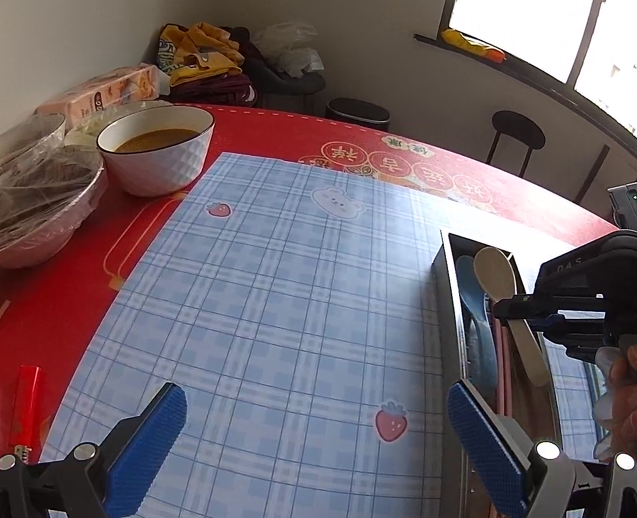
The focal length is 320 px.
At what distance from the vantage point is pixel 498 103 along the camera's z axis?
1.062 metres

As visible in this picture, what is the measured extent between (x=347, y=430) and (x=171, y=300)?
0.173 meters

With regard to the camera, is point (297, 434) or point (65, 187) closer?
point (297, 434)

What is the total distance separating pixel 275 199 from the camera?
14.47 inches

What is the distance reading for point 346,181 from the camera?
0.421m

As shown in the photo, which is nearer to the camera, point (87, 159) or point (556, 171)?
point (87, 159)

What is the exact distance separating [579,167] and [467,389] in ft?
5.448

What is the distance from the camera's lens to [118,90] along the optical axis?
0.483 m

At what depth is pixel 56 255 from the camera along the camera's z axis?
0.261 metres

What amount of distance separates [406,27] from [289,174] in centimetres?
99.8

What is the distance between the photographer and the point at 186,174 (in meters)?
0.342

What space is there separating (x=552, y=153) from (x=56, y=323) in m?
1.672

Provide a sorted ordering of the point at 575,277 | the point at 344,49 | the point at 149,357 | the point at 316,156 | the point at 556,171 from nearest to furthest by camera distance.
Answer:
the point at 575,277, the point at 149,357, the point at 316,156, the point at 344,49, the point at 556,171

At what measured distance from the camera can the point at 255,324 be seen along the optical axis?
0.807 feet

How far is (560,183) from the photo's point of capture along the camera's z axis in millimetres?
1209

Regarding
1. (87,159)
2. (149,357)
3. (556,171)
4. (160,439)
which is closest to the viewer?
(160,439)

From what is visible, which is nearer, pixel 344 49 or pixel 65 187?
pixel 65 187

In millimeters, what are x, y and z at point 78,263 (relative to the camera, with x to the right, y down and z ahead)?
(-240, -2, 260)

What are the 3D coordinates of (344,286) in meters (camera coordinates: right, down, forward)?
(0.023, 0.025, 0.288)

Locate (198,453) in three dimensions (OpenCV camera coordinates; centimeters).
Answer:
(-7.7, 12.2, 16.8)

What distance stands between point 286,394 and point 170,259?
0.547 ft

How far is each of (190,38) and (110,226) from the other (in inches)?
29.47

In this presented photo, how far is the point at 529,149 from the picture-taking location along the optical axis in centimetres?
108.0
